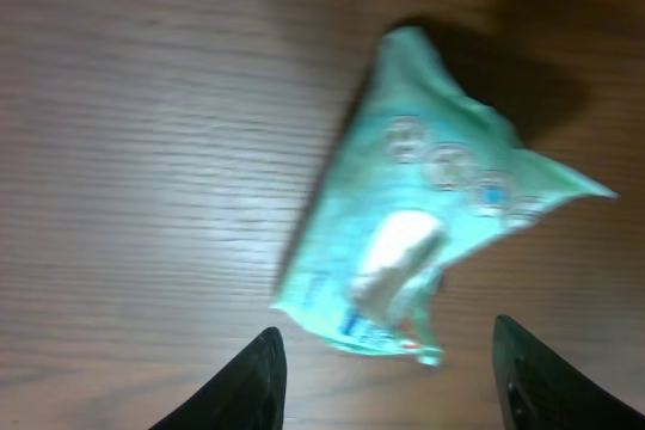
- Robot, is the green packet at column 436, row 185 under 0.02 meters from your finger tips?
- no
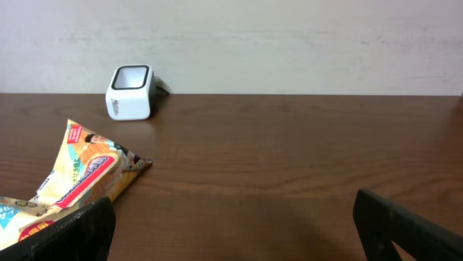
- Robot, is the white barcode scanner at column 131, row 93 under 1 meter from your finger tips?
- yes
